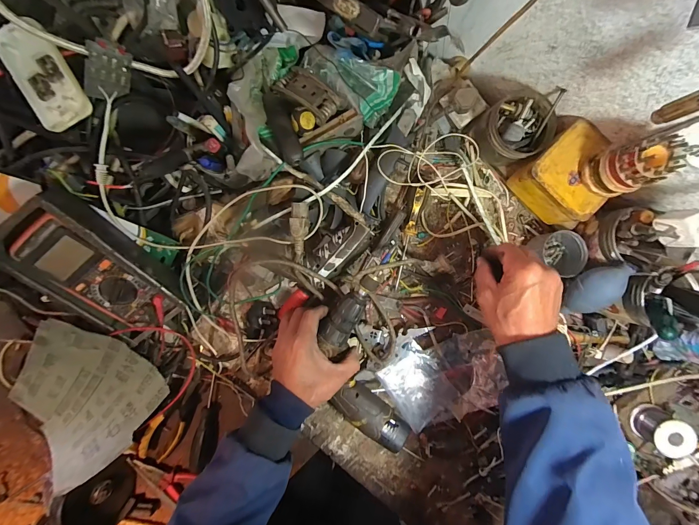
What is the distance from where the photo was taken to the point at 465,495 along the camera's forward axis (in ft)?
1.672

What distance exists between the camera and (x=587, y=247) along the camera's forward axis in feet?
1.495

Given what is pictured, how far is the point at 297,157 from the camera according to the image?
390mm

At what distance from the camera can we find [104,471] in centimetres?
46.5

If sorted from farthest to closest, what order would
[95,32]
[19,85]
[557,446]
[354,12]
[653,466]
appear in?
[653,466], [95,32], [19,85], [354,12], [557,446]

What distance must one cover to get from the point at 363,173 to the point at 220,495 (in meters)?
0.420

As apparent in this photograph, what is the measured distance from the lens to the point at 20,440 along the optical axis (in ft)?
1.669

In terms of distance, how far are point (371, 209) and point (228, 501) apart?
398 millimetres

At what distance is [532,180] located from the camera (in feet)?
1.362

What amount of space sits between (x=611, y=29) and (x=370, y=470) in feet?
2.072

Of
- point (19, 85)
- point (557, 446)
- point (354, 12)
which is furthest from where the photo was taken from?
point (19, 85)

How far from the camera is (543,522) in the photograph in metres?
0.291

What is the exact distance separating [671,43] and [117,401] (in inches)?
30.79

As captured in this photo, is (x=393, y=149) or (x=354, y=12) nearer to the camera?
(x=354, y=12)

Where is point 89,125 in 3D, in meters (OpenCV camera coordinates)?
(-0.313, -0.164, 0.385)

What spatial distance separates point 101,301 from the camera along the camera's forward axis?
0.425m

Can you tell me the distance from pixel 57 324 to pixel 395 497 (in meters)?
0.549

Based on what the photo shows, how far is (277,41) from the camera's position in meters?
0.432

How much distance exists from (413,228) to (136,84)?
0.405 metres

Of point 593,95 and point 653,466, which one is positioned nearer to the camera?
point 593,95

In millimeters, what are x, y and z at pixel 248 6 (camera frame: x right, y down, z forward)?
(-119, -303, 379)

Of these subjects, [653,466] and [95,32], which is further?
[653,466]

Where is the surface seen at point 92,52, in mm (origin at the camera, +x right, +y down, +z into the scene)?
(-280, -228, 348)
